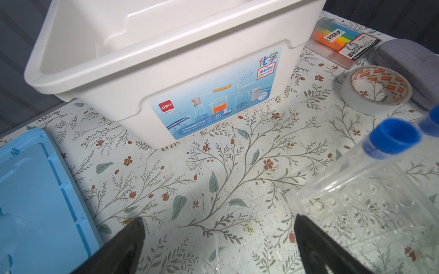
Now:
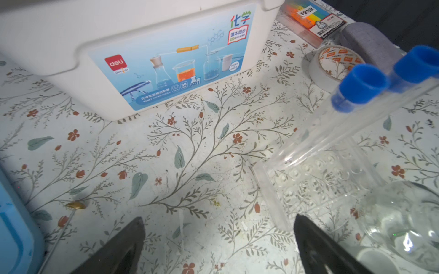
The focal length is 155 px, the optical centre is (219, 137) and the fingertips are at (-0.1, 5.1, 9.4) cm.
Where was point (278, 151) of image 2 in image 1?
[312, 178]
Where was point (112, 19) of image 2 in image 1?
[167, 78]
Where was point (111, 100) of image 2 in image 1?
[159, 133]
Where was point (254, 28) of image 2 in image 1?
[281, 64]
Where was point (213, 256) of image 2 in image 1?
out of view
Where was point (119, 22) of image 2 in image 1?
[172, 79]
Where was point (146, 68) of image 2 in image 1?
[188, 107]
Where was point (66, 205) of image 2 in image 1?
[122, 221]
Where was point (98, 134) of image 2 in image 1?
[146, 160]
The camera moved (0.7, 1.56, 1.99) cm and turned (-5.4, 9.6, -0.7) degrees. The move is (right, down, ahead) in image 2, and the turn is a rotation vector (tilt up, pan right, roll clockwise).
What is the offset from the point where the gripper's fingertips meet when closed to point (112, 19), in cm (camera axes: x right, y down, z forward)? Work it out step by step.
Match in image 1: (167, 78)
Lens distortion: small
Corrected for the turn = (167, 78) rotated by (5.4, -9.6, 0.7) degrees = (134, 54)
Shift in y = 54 − 19 = 35 px
Pixels from centre = 54 − 137 = -83 px
Depth = (focal length × move down − pixels from centre × move ahead) / shift = (155 × 1.56 − (-83) × 1.99) / 35 = (241.8 − (-165.17)) / 35 = 406.97 / 35 = 11.6 cm
Right of the camera ≈ -8.1 cm
Down from the camera ≈ -8.3 cm
Offset = (right, down, depth) − fingertips = (-8.1, -8.3, 11.6) − (-0.1, 5.1, 9.4) = (-8.0, -13.4, 2.2) cm
Would the fingertips close on that exact spot? no
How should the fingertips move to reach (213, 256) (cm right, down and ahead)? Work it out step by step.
Match in image 1: out of view, so can't triangulate
Depth ≈ 17.7 cm
Right of the camera ≈ -0.7 cm
Down from the camera ≈ 12.8 cm
Offset = (right, down, depth) − fingertips = (-0.7, 12.8, 17.7) − (-0.1, 5.1, 9.4) = (-0.6, 7.7, 8.3) cm
Would the fingertips close on that exact spot? no
